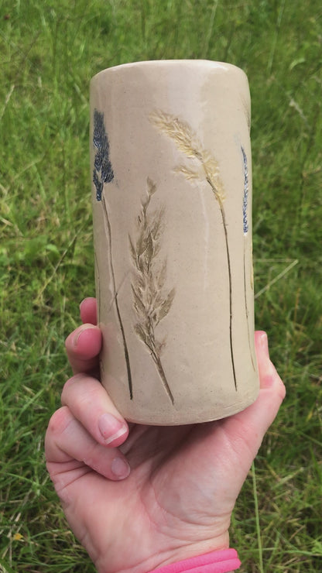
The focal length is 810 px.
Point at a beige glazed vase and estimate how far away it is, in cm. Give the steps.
Position in the image: (174, 240)
Opposite edges: (165, 60), (180, 423)
Size in the image = √((180 - 165)² + (423 - 60)²) = 363 px
Actual size ≈ 15.3 cm
Depth = focal length · actual size / size in the image = 810 · 15.3 / 363 = 34.1 cm
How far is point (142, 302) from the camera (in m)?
0.345
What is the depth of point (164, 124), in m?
0.331
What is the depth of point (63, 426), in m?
0.384
